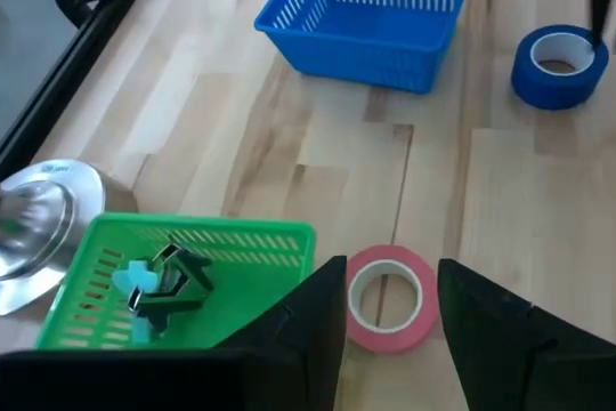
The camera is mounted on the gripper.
### The gripper tips — how far from the green basket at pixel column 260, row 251? (Unit: cm) Answer in a sentence.
The green basket lies roughly 14.6 centimetres from the fingertips.

### The distance from the gripper fingertips to the pink tape roll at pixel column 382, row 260 is what? (Unit: cm) Answer in a sentence.
The gap from the gripper tips to the pink tape roll is around 11.3 centimetres.

